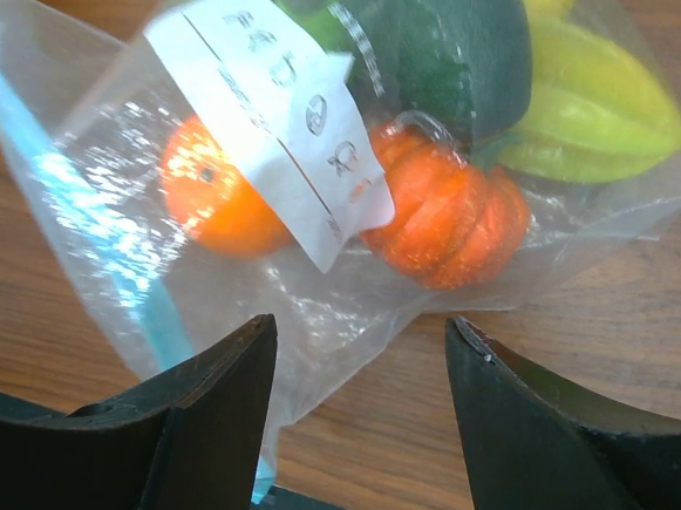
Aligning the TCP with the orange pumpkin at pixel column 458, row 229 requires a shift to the right.
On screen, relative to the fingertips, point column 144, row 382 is lower.
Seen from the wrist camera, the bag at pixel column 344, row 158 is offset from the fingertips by 0.4 centimeters left.
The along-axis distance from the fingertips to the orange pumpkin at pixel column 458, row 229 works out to 3.7 centimeters.
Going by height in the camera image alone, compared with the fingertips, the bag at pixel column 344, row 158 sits higher.
